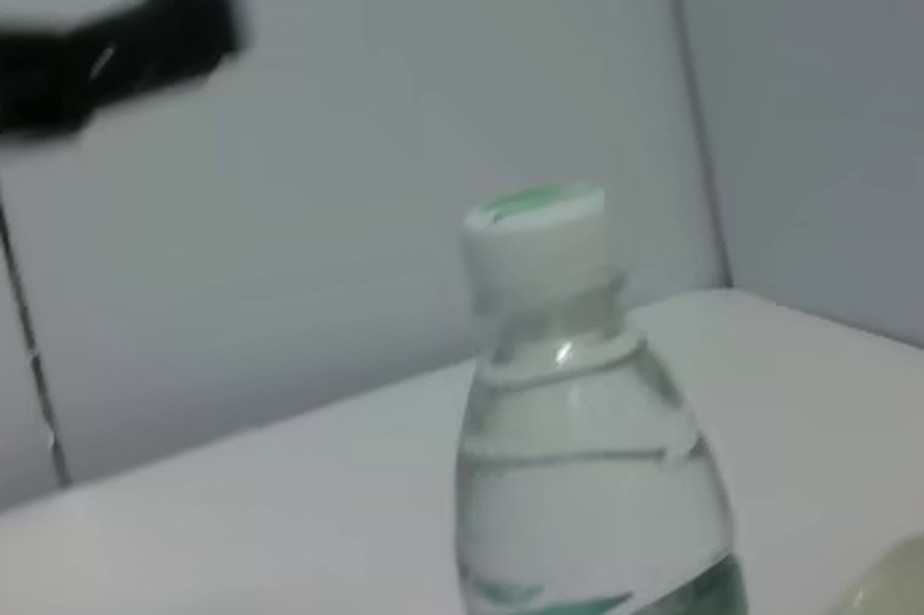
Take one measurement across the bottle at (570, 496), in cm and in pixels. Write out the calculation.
Real span ≈ 5.6 cm
Edges: (458, 515), (718, 473)
Span in pixels = √((718 − 458)² + (515 − 473)²) = 263 px
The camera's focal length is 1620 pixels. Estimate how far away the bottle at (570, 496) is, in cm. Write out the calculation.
Depth = focal length × real span / span in pixels = 1620 × 5.6 / 263 = 34.5 cm
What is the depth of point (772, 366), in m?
0.733
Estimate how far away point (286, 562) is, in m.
0.628
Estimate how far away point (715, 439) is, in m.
0.665
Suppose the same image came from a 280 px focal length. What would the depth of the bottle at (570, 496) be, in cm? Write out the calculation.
Depth = focal length × real span / span in pixels = 280 × 5.6 / 263 = 6.0 cm
